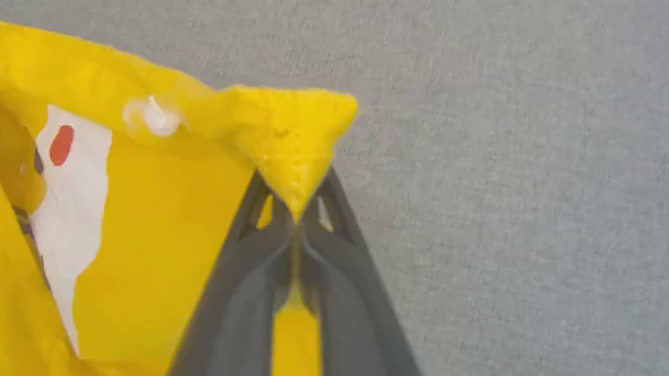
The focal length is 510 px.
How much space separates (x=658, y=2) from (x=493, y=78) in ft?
0.412

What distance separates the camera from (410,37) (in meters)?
0.329

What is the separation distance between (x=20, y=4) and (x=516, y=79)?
1.219 feet

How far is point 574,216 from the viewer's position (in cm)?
28.9

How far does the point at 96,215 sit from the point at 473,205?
196mm

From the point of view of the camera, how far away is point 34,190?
0.773 feet

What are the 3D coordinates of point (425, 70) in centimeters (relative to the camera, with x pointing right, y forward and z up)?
(5.7, 32.0, 7.5)

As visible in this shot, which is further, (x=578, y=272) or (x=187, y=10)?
(x=187, y=10)

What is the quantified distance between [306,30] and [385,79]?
0.216 feet

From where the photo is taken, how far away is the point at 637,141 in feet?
0.986

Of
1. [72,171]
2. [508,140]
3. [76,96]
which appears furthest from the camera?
[508,140]

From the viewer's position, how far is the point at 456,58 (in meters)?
0.322

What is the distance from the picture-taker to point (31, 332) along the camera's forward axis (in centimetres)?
23.9

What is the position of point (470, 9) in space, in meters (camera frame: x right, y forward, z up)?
(0.091, 0.335, 0.119)

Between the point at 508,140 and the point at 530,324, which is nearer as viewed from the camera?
the point at 530,324

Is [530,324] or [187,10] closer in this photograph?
[530,324]

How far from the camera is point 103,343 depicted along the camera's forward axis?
238 millimetres

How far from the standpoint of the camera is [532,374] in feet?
0.890

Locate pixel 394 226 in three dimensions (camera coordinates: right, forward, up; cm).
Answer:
(3.3, 29.1, -2.1)

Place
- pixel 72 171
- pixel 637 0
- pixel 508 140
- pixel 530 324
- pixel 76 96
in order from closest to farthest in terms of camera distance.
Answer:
pixel 76 96
pixel 72 171
pixel 530 324
pixel 508 140
pixel 637 0

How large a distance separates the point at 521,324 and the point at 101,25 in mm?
333

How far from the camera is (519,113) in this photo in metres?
0.308

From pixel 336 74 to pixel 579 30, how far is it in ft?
0.512
